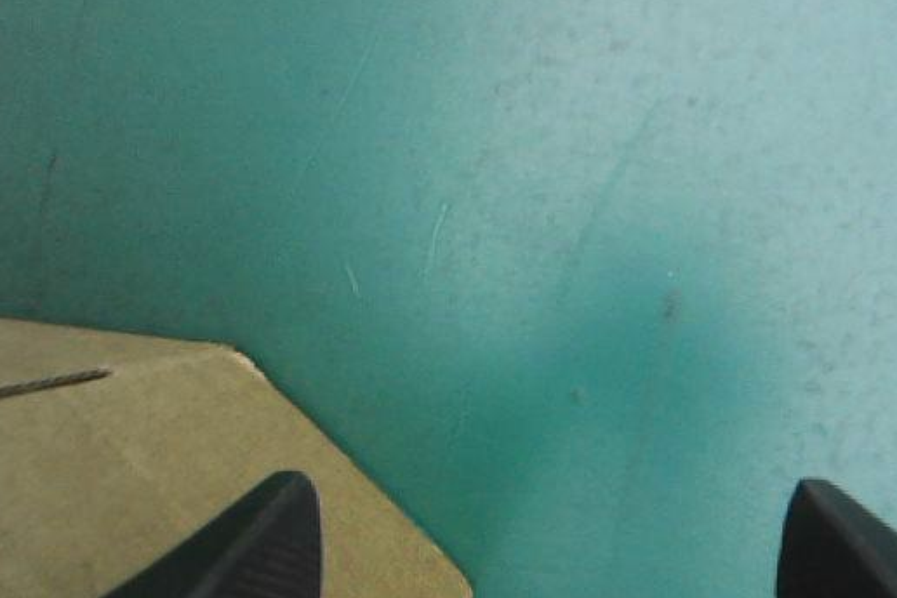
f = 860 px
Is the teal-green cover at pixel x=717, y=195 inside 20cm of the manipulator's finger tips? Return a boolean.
true
